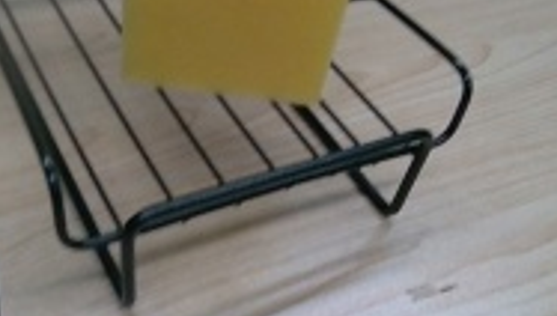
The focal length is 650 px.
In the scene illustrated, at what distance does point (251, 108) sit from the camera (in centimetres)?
28.2

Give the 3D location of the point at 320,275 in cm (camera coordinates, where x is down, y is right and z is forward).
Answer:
(4.1, 1.4, 22.4)

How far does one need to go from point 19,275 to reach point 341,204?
12.1cm

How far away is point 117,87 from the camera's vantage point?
27.5 cm

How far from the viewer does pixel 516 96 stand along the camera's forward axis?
327 mm

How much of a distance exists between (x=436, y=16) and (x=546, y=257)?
0.16 m

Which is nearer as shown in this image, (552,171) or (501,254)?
(501,254)

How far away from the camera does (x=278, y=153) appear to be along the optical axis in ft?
0.87

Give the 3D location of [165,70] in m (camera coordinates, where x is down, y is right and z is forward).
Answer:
(-0.029, -0.038, 0.217)

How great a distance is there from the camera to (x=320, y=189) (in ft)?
0.83

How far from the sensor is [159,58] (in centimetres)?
21.4

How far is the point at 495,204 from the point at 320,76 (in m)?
0.10

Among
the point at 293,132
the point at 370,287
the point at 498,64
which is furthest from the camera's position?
the point at 498,64

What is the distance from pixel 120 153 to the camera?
24.8 cm

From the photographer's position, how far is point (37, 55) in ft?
0.92

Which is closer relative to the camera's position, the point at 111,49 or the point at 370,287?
the point at 370,287

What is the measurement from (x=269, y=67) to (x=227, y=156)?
52mm

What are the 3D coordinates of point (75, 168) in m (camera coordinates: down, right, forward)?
(0.004, -0.076, 0.238)

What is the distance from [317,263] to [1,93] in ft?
0.48

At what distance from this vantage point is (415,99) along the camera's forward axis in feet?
1.01

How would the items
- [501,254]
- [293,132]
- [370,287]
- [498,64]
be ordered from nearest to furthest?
1. [370,287]
2. [501,254]
3. [293,132]
4. [498,64]

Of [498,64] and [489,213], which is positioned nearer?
[489,213]

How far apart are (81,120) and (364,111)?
0.403ft
